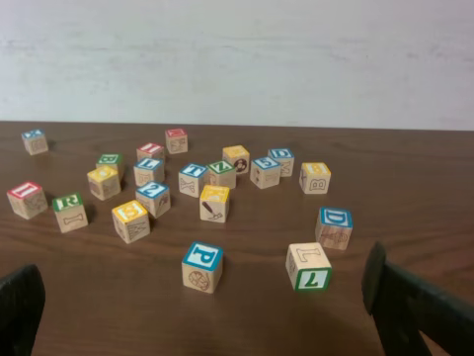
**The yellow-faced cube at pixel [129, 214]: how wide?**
about 3.7 centimetres

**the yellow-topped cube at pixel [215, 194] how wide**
about 3.3 centimetres

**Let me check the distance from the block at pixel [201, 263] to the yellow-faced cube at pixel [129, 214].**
about 10.4 centimetres

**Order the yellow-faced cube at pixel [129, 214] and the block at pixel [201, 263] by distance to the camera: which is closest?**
the block

